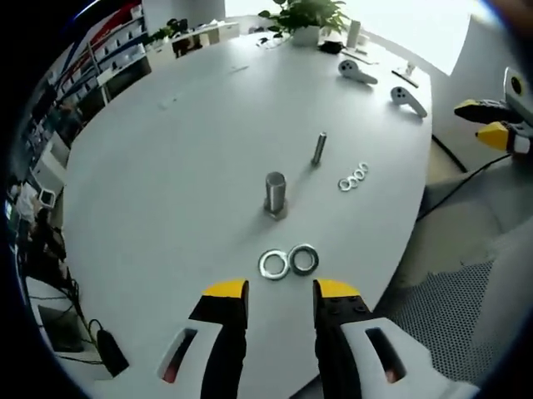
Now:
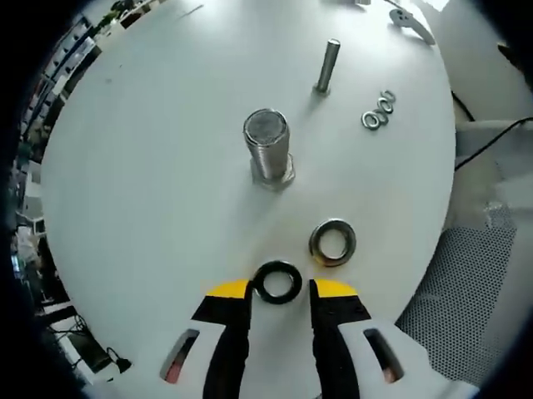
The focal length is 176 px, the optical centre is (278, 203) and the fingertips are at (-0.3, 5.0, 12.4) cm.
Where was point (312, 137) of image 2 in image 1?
[303, 193]
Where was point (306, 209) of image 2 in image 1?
[290, 235]
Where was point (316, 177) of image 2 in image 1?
[301, 217]
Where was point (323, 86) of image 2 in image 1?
[316, 160]
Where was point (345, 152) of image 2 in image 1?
[323, 204]
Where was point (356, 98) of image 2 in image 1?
[338, 169]
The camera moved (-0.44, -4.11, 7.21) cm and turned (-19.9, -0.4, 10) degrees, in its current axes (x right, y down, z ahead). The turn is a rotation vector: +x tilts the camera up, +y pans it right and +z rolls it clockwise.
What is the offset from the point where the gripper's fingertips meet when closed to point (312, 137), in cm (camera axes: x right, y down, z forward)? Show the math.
In image 1: (303, 193)
Lens distortion: too large to triangulate
Estimated depth: about 13.7 cm
Right of the camera: about 2.8 cm
Down from the camera: about -5.5 cm
Offset = (right, down, depth) - fingertips = (2.8, -5.5, 13.7) - (-0.3, 5.0, 12.4) = (3.1, -10.5, 1.3) cm
Between the fingers? no
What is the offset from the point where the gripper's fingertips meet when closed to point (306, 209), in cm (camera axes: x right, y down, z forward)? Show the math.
In image 1: (290, 235)
Lens distortion: small
Without the rotation = (290, 235) rotated by (19.9, 0.4, -10) degrees = (291, 171)
Disparity in y = 171 - 209 = -38 px
Pixels from centre = 171 - 203 = -32 px
Depth = (focal length * move down - pixels from centre * move ahead) / disparity = (176 * (-4.11) - (-32) * 7.21) / (-38) = (-723.36 - (-230.72)) / (-38) = -492.64 / (-38) = 13.0 cm
Right of the camera = (x - centre x) * depth / focal length = (306 - 278) * 13.0 / 176 = 2.1 cm
Down from the camera = (y - centre y) * depth / focal length = (209 - 203) * 13.0 / 176 = 0.4 cm
Offset = (right, down, depth) - fingertips = (2.1, 0.4, 13.0) - (-0.3, 5.0, 12.4) = (2.4, -4.6, 0.6) cm
Between the fingers? no
